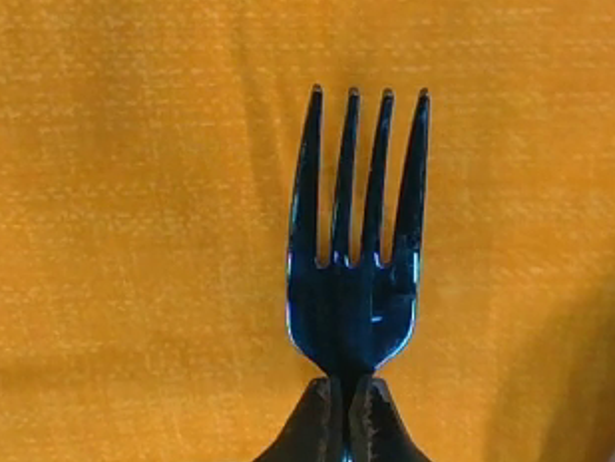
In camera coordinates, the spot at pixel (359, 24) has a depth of 13.3 cm.
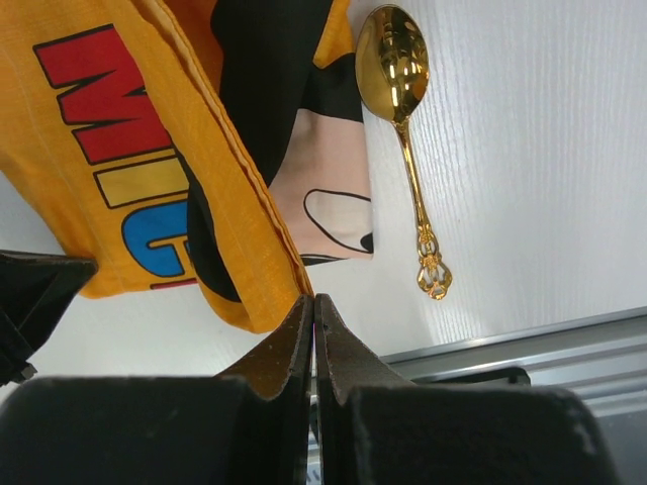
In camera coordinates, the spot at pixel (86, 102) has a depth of 24.6 cm.
